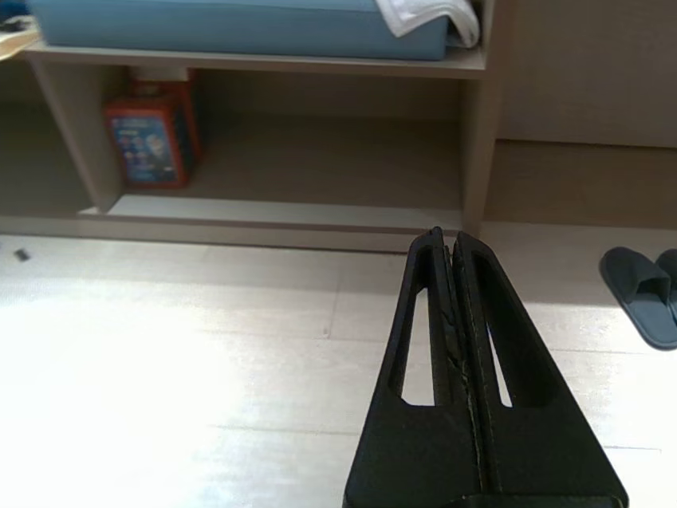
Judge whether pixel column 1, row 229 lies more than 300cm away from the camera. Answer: no
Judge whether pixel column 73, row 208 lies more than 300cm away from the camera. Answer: no
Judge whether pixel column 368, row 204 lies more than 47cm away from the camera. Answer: yes
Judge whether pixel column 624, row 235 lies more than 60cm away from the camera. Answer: yes
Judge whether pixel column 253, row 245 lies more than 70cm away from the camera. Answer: yes
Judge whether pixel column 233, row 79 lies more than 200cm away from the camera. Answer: no
